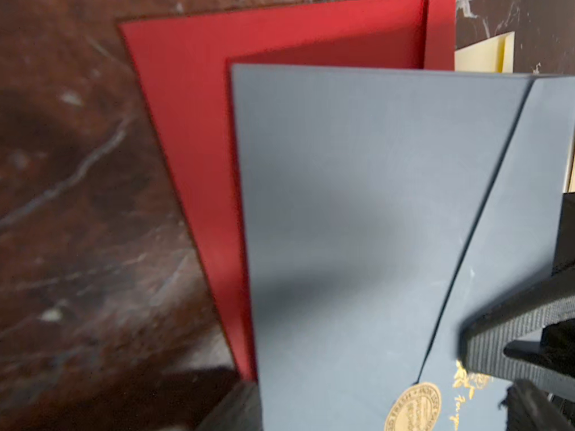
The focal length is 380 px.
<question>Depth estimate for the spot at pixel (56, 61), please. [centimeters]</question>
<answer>Estimated at 7.0 cm.</answer>
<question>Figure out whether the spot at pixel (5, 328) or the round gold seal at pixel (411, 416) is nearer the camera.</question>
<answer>It looks like the spot at pixel (5, 328) is nearer.</answer>
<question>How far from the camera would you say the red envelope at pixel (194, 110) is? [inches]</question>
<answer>Roughly 3.3 in from the viewpoint.</answer>
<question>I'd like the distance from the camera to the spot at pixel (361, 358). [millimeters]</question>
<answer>Depth: 119 mm.</answer>
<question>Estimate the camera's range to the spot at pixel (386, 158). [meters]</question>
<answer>Looks like 0.102 m.</answer>
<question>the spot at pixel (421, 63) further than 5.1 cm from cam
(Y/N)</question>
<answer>Y.</answer>
